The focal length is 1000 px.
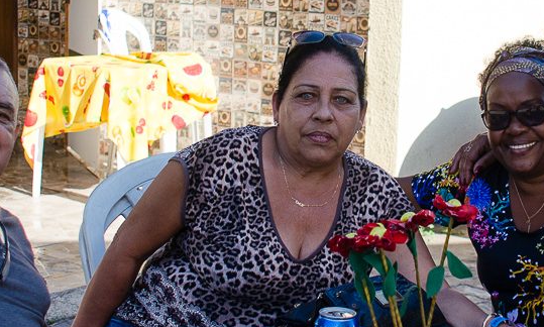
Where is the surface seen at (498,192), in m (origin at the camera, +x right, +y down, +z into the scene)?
(0.65, 0.08, 2.84)

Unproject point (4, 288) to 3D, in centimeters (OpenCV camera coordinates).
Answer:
(-62, 29, 237)

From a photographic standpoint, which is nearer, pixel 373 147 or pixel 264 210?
pixel 264 210

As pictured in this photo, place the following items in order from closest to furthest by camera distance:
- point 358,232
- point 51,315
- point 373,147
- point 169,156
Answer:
point 358,232
point 169,156
point 51,315
point 373,147

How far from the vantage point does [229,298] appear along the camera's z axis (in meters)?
2.73

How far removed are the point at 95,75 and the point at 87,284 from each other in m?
4.13

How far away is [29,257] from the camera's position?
2.55 meters

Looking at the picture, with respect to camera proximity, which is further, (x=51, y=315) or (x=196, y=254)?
(x=51, y=315)

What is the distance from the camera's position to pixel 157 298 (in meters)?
2.80

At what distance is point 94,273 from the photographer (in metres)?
2.98

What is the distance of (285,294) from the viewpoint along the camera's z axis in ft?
8.83

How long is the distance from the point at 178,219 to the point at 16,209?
4.91 meters

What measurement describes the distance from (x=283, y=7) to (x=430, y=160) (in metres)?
1.58

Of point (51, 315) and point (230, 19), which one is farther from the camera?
point (230, 19)

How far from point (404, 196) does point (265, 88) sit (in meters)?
4.71

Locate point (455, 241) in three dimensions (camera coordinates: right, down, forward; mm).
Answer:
(1221, 521, 6565)

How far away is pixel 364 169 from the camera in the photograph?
2.86 metres

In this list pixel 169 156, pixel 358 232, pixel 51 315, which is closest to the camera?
pixel 358 232

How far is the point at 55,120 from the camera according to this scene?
7.29 meters

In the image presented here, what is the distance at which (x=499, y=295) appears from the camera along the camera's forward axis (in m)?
2.79

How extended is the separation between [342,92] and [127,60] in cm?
484

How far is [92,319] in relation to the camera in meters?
2.71

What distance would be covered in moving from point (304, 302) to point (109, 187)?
3.47 feet
